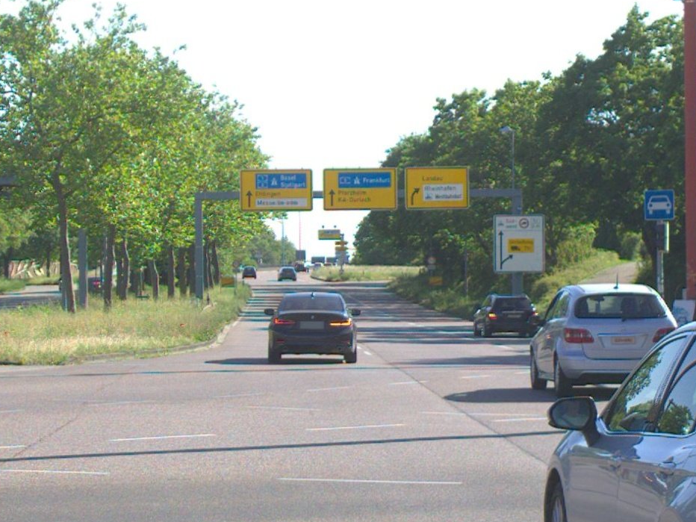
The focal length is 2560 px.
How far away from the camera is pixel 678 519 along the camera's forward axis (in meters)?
9.60

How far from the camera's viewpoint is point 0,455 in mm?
23048

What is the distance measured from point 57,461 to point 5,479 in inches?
75.1

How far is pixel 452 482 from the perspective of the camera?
66.1 feet

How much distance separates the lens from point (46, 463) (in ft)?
71.8

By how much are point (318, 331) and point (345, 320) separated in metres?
0.61

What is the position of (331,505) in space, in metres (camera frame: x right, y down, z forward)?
(-0.12, 1.71, 18.00)

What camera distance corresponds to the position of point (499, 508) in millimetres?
18316

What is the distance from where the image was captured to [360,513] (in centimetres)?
1749

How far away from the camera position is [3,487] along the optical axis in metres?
19.4

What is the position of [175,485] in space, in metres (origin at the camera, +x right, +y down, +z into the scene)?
(-1.33, 1.72, 19.71)

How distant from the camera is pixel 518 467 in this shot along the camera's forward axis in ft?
70.4

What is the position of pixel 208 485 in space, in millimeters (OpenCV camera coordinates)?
(-1074, 1719, 19741)

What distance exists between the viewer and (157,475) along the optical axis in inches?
806
